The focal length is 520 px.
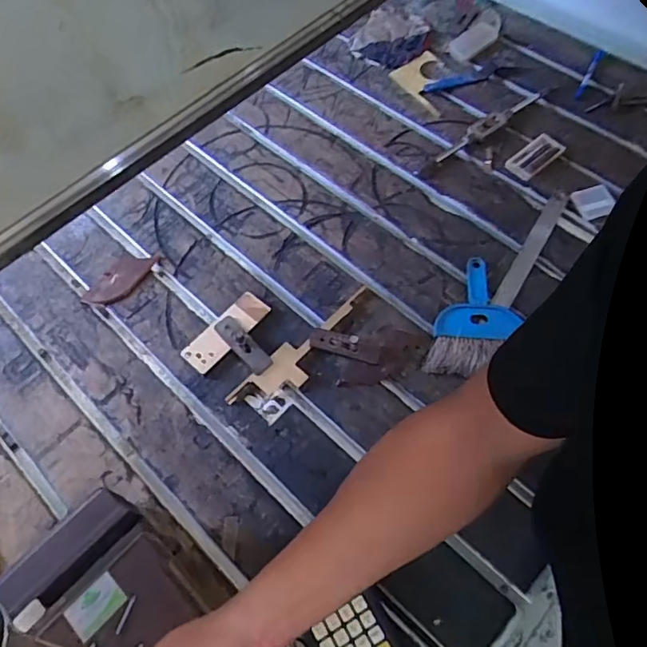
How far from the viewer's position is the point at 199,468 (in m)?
0.649

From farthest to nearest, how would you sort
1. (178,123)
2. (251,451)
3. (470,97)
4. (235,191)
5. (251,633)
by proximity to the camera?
(470,97) → (235,191) → (251,451) → (178,123) → (251,633)

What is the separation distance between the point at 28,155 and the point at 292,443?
1.383ft

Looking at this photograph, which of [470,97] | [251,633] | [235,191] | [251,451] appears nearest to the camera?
[251,633]

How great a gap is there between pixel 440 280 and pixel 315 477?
333mm

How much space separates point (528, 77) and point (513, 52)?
7.9 centimetres

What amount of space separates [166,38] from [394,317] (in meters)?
0.452

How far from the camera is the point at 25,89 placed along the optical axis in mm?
366

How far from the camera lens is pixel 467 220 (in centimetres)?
81.8

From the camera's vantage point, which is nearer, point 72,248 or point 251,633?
point 251,633

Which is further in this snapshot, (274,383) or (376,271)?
(376,271)

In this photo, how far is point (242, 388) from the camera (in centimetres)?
69.5

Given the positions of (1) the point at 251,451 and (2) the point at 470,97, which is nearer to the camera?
(1) the point at 251,451

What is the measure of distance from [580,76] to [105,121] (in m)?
0.884

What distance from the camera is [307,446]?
649 millimetres

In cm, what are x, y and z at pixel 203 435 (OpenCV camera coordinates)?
(-15.4, 14.4, 67.1)

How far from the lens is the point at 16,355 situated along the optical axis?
73.3 centimetres

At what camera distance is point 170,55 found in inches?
17.12

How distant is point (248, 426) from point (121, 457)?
0.164m

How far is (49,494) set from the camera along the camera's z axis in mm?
645

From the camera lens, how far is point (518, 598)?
57.8 centimetres

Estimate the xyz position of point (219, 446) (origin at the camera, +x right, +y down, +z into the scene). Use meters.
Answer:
(-0.132, 0.156, 0.661)

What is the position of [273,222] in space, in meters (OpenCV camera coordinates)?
(-0.079, -0.159, 0.825)
